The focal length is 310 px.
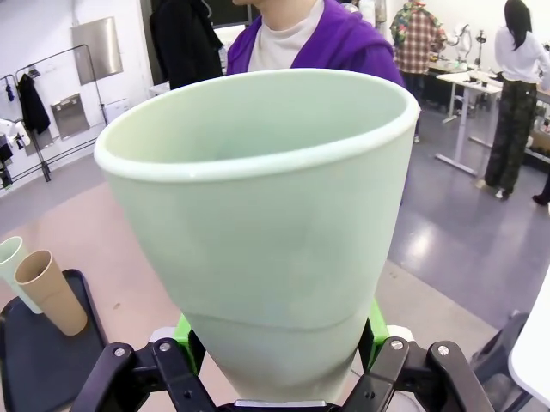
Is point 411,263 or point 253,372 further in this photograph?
point 411,263

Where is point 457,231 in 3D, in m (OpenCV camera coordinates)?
(1.278, 0.124, 1.995)

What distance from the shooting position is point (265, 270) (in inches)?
2.46

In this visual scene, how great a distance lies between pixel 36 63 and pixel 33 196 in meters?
1.65

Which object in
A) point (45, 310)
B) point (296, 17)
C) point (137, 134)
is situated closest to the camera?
point (137, 134)

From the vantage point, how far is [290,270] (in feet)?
0.21

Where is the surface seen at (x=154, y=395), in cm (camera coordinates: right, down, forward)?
(-18.8, 27.2, 38.7)

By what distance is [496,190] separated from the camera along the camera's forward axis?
7.793ft

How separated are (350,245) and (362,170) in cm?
1.8

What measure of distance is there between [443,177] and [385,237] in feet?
9.75

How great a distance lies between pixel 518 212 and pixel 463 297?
1.22m

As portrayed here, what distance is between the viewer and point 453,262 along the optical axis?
176.0 cm

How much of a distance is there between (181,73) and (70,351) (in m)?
2.00

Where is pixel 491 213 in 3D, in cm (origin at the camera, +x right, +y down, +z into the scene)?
(171.2, -0.7, 211.8)

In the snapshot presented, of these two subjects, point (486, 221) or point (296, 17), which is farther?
point (486, 221)

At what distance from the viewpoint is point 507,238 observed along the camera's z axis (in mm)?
1862

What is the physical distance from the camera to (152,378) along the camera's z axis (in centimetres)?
9.1

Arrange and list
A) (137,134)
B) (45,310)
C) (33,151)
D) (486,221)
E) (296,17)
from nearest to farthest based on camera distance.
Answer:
(137,134) → (45,310) → (296,17) → (486,221) → (33,151)

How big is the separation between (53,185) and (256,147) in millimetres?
3917

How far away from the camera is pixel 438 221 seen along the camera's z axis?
211.2 centimetres

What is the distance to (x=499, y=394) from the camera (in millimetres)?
897

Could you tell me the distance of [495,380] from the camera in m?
0.95

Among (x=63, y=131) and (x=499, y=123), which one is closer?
(x=499, y=123)
